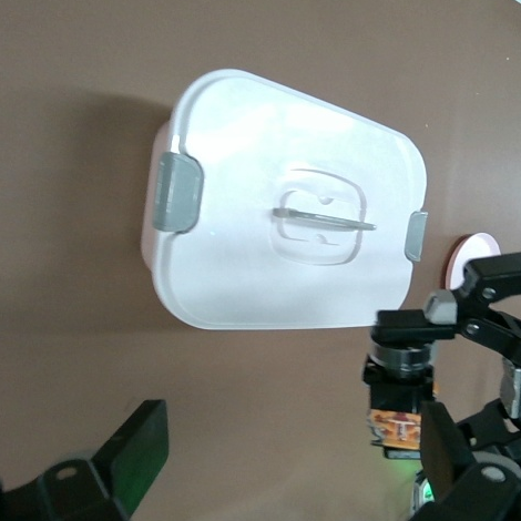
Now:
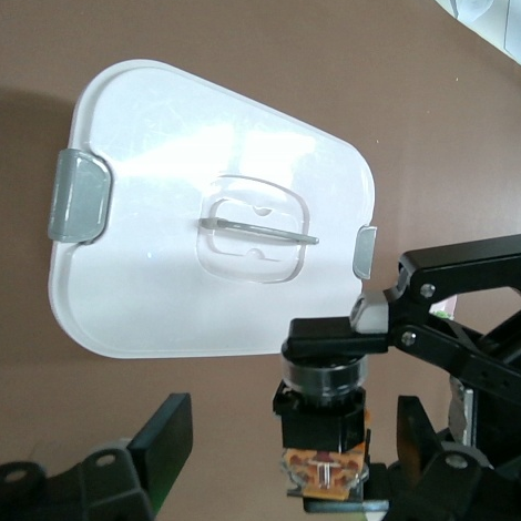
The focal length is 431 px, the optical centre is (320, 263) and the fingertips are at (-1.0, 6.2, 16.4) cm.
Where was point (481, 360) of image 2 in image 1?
out of view
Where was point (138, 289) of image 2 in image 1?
[224, 271]
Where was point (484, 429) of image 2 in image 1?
out of view
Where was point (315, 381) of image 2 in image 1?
[396, 359]
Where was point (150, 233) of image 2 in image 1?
[233, 222]
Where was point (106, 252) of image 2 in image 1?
[199, 239]
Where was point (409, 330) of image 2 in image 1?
[472, 323]
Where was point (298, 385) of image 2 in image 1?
[383, 361]
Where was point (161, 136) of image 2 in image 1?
[242, 137]
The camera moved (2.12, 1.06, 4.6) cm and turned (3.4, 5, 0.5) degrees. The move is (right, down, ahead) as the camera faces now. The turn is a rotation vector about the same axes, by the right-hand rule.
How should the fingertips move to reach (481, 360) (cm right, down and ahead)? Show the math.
Match in image 1: out of view, so can't triangulate
Depth by eye: about 18.4 cm
Right of the camera = (x - centre x) * depth / focal length = (481 - 320) * 18.4 / 431 = 6.9 cm
Down from the camera = (y - centre y) * depth / focal length = (360 - 263) * 18.4 / 431 = 4.1 cm
Offset = (right, down, depth) - fingertips = (6.9, 4.1, 18.4) - (-1.0, 6.2, 16.4) = (7.9, -2.1, 2.0) cm
Would closing now pinch that exact spot? no
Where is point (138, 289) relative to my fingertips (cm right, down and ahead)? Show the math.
Match in image 1: (224, 271)
Lens distortion: small
Without the rotation = (224, 271) rotated by (-3.4, -5, -0.5) degrees = (183, 298)
Shift in x = 183 - 138 = 45 px
Pixels from centre = 183 - 320 = -137 px
Depth = (focal length * move right - pixels from centre * move ahead) / shift = (431 * 2.12 - (-137) * 4.6) / 45 = (913.72 - (-630.2)) / 45 = 1543.92 / 45 = 34.3 cm
Right of the camera: about -14.6 cm
Down from the camera: about 2.1 cm
Offset = (right, down, depth) - fingertips = (-14.6, 2.1, 34.3) - (-1.0, 6.2, 16.4) = (-13.6, -4.1, 17.9) cm
Would closing now pinch that exact spot? no
